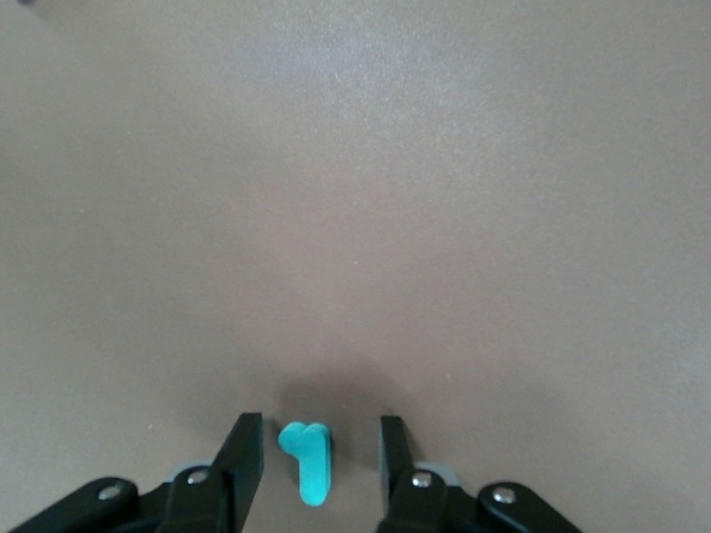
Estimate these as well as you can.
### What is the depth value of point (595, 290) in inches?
5.7 inches

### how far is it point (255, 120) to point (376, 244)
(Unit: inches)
2.4 inches

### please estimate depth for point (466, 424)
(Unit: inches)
6.0 inches

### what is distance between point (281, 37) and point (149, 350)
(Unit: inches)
4.8 inches

